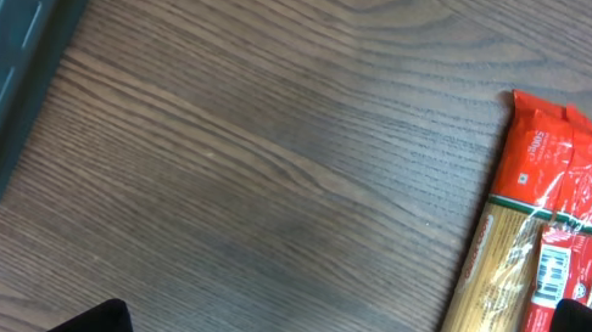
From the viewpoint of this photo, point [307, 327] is 25.3 centimeters away.
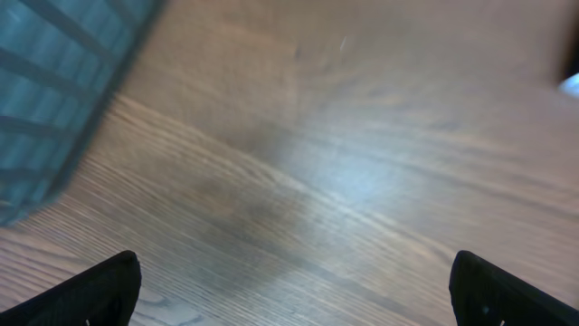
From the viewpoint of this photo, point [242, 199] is 29.6 centimeters away.
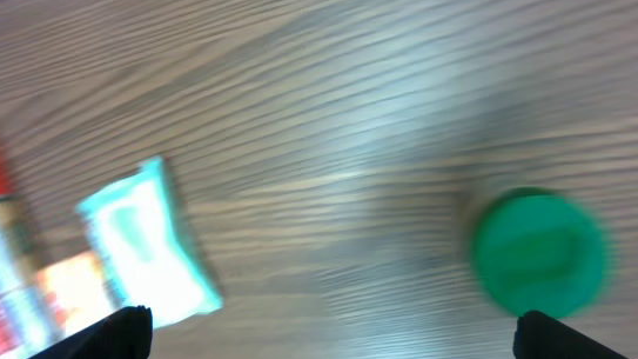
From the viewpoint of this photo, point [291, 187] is 29.7 centimeters away.
